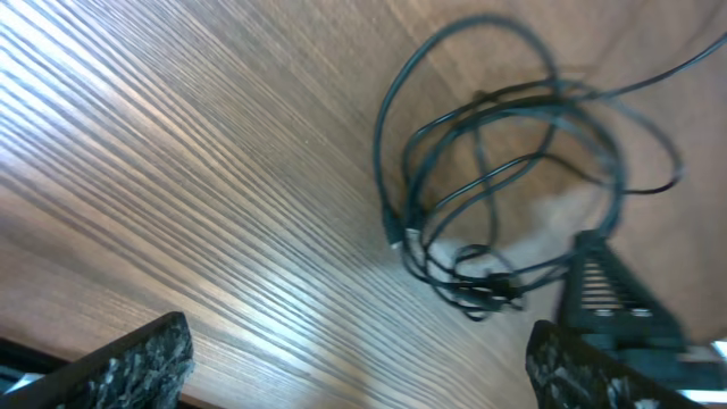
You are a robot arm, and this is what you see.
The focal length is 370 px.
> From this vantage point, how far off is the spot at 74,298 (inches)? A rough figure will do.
I'd estimate 10 in.
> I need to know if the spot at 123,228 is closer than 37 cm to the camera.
yes
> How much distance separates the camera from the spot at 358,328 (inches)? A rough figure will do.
Roughly 13 in from the viewpoint.
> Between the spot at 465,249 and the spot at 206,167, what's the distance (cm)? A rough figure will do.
approx 21 cm
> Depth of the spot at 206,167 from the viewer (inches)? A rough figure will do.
About 9 in from the camera.
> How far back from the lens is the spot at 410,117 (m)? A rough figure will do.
I'd say 0.24 m.
